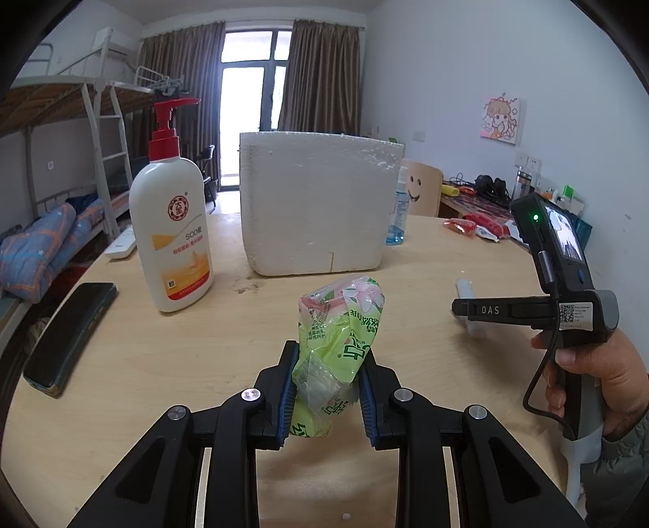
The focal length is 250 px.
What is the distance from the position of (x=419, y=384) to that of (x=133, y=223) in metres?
0.274

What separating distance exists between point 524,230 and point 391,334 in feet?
0.501

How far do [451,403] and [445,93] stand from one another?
2.115 meters

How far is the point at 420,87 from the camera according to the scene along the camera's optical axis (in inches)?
63.48

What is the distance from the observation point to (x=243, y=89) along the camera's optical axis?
2.611 m

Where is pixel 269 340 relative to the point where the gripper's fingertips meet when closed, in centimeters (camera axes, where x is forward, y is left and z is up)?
(7.9, 4.9, -1.5)

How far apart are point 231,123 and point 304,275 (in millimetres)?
3683

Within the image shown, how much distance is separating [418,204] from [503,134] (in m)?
0.794

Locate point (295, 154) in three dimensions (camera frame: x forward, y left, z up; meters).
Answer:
(0.215, 0.029, 0.123)

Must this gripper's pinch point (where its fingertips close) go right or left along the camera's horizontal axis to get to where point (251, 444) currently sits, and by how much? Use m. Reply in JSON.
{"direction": "left", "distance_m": 0.023}

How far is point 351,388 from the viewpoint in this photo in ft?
0.309

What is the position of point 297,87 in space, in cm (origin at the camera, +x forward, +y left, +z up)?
(263.2, 39.5, 265.8)

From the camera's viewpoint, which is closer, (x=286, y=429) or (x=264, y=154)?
(x=286, y=429)

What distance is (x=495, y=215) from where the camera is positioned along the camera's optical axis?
0.768 m

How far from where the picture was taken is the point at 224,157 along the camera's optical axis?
10.249 ft

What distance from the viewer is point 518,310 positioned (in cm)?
13.7

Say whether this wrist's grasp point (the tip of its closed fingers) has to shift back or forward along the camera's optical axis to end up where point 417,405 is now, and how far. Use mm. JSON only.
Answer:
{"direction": "back", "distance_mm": 57}

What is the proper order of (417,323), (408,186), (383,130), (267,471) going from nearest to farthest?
1. (267,471)
2. (417,323)
3. (408,186)
4. (383,130)

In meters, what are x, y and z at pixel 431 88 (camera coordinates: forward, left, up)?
(1.469, -0.876, 1.617)

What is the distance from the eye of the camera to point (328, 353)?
0.092m

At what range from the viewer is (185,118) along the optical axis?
2341 millimetres

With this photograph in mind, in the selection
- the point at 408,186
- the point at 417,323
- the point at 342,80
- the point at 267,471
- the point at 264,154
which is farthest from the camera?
the point at 342,80

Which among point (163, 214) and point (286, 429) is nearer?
point (286, 429)

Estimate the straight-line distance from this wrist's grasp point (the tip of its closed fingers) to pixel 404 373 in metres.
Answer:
0.097

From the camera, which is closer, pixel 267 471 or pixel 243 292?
pixel 267 471

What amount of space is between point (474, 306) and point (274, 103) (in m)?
3.789

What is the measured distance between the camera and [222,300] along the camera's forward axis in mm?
246
